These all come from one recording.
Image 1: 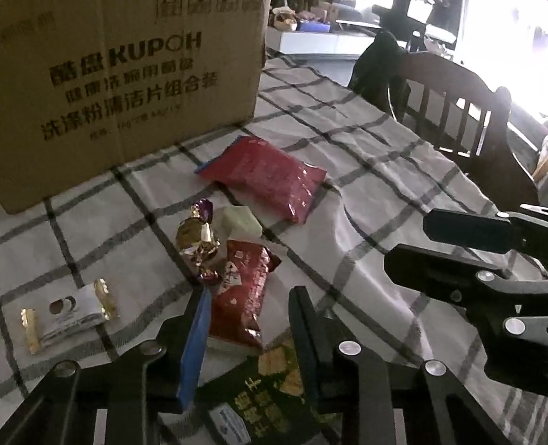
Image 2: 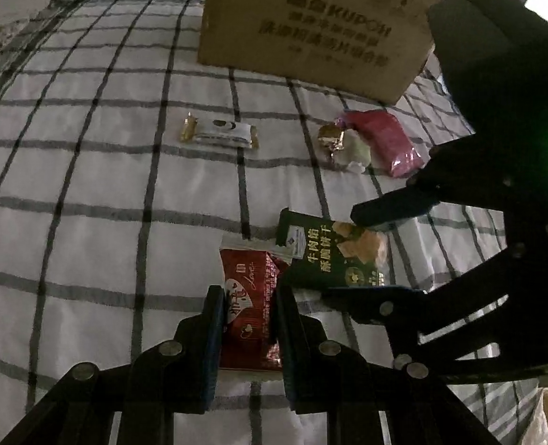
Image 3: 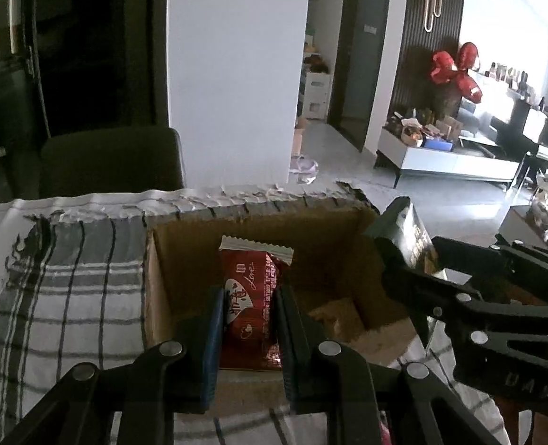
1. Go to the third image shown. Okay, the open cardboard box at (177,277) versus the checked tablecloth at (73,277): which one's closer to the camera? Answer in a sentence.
From the camera's viewpoint, the closer of the open cardboard box at (177,277) and the checked tablecloth at (73,277) is the open cardboard box.
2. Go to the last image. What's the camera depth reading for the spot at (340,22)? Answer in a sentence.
The spot at (340,22) appears at a camera distance of 2677 millimeters.
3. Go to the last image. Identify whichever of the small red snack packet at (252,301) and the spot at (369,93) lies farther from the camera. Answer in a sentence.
Of the small red snack packet at (252,301) and the spot at (369,93), the one sitting further away is the spot at (369,93).
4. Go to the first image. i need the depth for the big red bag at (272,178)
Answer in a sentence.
The picture puts the big red bag at (272,178) at a depth of 187 millimeters.
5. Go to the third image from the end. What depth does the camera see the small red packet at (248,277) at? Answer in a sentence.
The camera depth at the small red packet at (248,277) is 137 millimeters.
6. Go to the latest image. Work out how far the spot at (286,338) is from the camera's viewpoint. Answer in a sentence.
The estimated depth of the spot at (286,338) from the camera is 89 millimeters.
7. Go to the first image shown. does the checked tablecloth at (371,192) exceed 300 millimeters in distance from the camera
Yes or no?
no
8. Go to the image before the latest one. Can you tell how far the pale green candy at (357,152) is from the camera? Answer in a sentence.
The camera sees the pale green candy at (357,152) at a depth of 227 millimeters.
